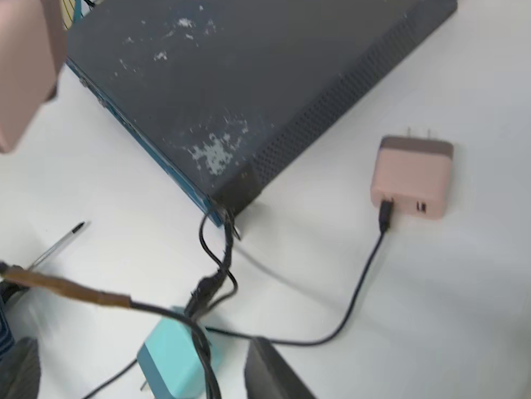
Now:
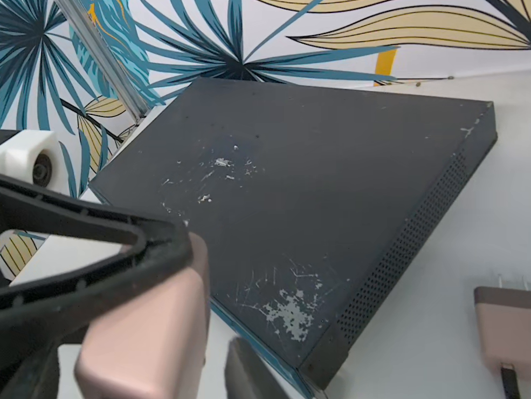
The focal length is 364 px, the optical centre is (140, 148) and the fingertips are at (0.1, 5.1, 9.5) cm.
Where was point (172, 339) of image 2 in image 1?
out of view
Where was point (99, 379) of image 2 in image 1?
out of view
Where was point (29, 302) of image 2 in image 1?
out of view
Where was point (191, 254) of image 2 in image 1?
out of view
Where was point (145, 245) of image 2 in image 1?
out of view
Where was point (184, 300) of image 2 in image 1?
[15, 14]
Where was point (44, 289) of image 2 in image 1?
out of view
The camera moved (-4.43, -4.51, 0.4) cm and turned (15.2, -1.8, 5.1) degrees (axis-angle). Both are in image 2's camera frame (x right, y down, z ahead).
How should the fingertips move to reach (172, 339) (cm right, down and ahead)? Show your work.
Same point in image 1: out of view, so can't triangulate
Depth by eye ≈ 8.7 cm
Right of the camera ≈ 0.8 cm
Down from the camera ≈ 4.2 cm
From the fingertips = (right, down, depth) - fingertips = (0.8, 4.2, 8.7) - (0.1, 5.1, 9.5) = (0.7, -0.9, -0.8) cm
Between the fingers? maybe
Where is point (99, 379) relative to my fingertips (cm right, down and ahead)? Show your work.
Same point in image 1: out of view, so can't triangulate
Depth by eye ≈ 8.3 cm
Right of the camera ≈ -0.9 cm
Down from the camera ≈ 5.0 cm
From the fingertips = (right, down, depth) - fingertips = (-0.9, 5.0, 8.3) - (0.1, 5.1, 9.5) = (-1.0, -0.1, -1.2) cm
Between the fingers? yes
